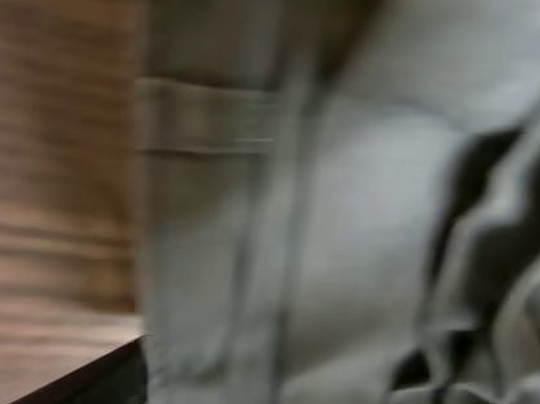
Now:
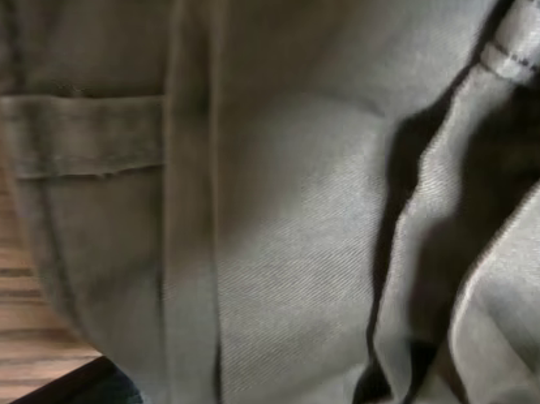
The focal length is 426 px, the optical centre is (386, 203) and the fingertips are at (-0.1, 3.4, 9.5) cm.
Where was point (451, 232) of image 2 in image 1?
[506, 239]
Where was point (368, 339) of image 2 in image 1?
[414, 327]
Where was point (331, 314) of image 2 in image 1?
[386, 303]
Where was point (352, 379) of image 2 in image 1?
[390, 365]
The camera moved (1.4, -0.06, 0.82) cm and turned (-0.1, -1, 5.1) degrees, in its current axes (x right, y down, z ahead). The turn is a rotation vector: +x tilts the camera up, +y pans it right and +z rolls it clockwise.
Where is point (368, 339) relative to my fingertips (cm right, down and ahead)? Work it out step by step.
Same point in image 1: (414, 327)
Lens distortion: small
Without the rotation = (414, 327) rotated by (0.1, 1, -5.1) degrees = (432, 323)
Disparity in x = 432 − 368 = 64 px
Pixels from centre = 432 − 386 = 46 px
Depth = (focal length × move right − pixels from centre × move ahead) ÷ disparity = (426 × 1.4 − 46 × 0.82) ÷ 64 = (596.4 − 37.72) ÷ 64 = 558.68 ÷ 64 = 8.7 cm
Right of the camera = (x − centre x) × depth ÷ focal length = (368 − 386) × 8.7 ÷ 426 = -0.4 cm
Down from the camera = (y − centre y) × depth ÷ focal length = (339 − 203) × 8.7 ÷ 426 = 2.8 cm
From the fingertips = (right, down, depth) − fingertips = (-0.4, 2.8, 8.7) − (-0.1, 3.4, 9.5) = (-0.3, -0.6, -0.8) cm
Would the fingertips close on that exact spot? yes
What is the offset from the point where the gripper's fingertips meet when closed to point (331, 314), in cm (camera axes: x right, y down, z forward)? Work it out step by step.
Same point in image 1: (386, 303)
Lens distortion: small
Without the rotation = (386, 303) rotated by (0.1, 1, -5.1) degrees = (402, 302)
Disparity in x = 402 − 331 = 71 px
Pixels from centre = 402 − 386 = 16 px
Depth = (focal length × move right − pixels from centre × move ahead) ÷ disparity = (426 × 1.4 − 16 × 0.82) ÷ 71 = (596.4 − 13.12) ÷ 71 = 583.28 ÷ 71 = 8.2 cm
Right of the camera = (x − centre x) × depth ÷ focal length = (331 − 386) × 8.2 ÷ 426 = -1.1 cm
Down from the camera = (y − centre y) × depth ÷ focal length = (314 − 203) × 8.2 ÷ 426 = 2.1 cm
From the fingertips = (right, down, depth) − fingertips = (-1.1, 2.1, 8.2) − (-0.1, 3.4, 9.5) = (-1.0, -1.3, -1.3) cm
Would the fingertips close on that exact spot? maybe
